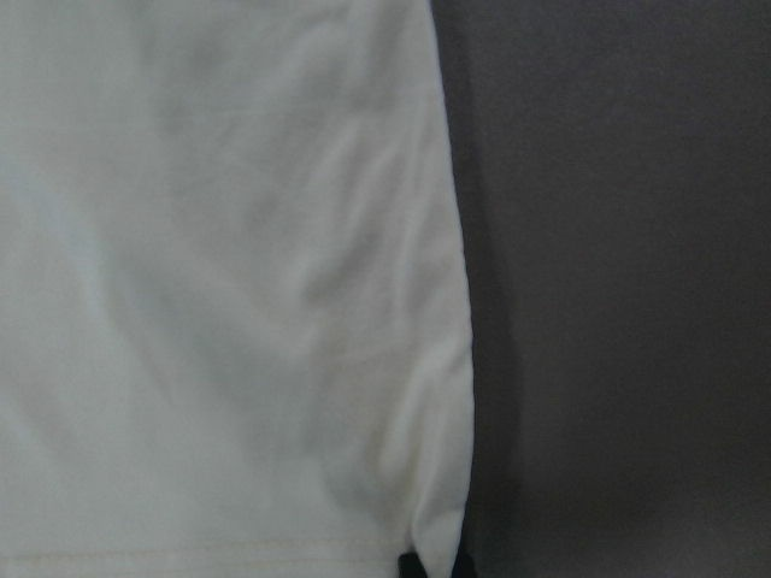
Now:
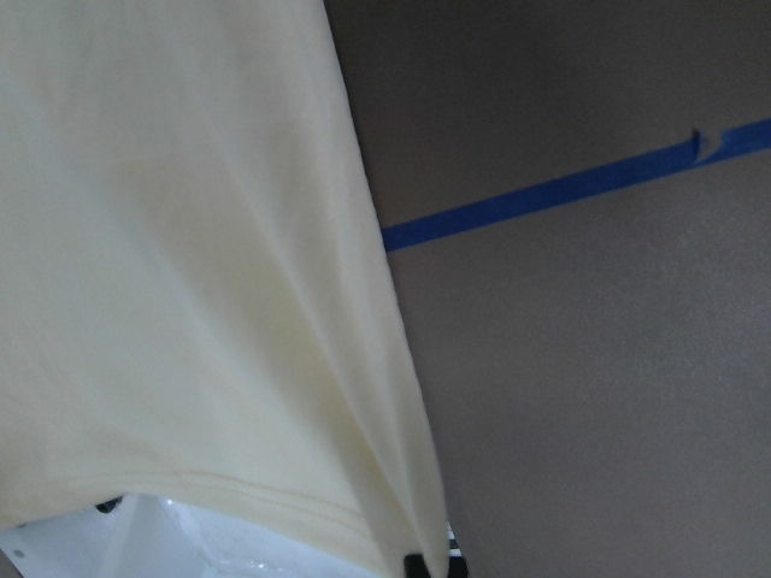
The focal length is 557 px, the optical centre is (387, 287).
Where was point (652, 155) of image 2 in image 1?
out of view
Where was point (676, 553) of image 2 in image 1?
out of view
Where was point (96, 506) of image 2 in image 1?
out of view
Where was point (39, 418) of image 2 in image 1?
out of view
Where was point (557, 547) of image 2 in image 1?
out of view
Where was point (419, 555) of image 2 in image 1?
moved
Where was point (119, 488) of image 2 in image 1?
out of view
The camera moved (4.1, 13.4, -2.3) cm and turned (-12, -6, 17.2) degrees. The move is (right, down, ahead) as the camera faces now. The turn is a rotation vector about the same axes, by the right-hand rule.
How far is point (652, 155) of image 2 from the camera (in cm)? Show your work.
Same point in image 1: out of view, so can't triangulate
Depth ≈ 19.4 cm
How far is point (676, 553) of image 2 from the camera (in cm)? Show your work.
Same point in image 1: out of view, so can't triangulate
Depth ≈ 26.6 cm
